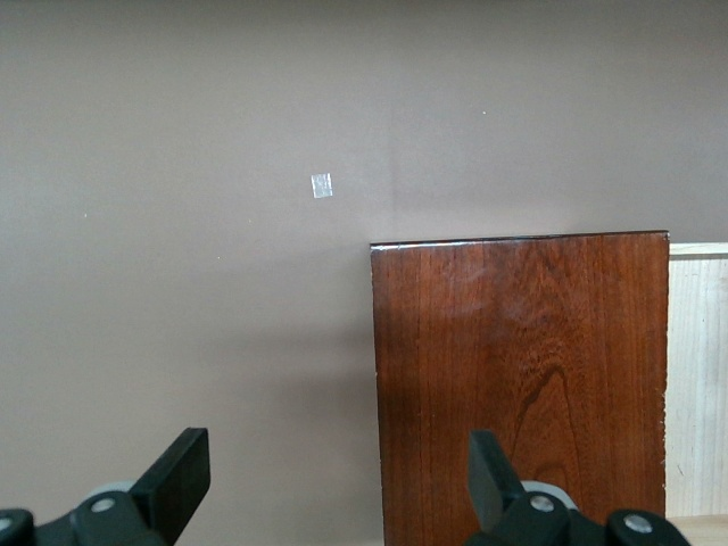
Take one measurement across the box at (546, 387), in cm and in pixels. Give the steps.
Real size: about 25.4 cm
Edges: (378, 395), (665, 383)
Size in the image = sqrt((665 - 378)^2 + (395 - 383)^2) = 287 px
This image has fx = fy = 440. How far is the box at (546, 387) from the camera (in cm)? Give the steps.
Distance = focal length * real size / size in the image = 440 * 25.4 / 287 = 38.9 cm
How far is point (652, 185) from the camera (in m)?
0.576
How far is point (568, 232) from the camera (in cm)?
58.1
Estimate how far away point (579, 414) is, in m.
0.388
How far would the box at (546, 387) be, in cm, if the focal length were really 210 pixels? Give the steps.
Distance = focal length * real size / size in the image = 210 * 25.4 / 287 = 18.6 cm
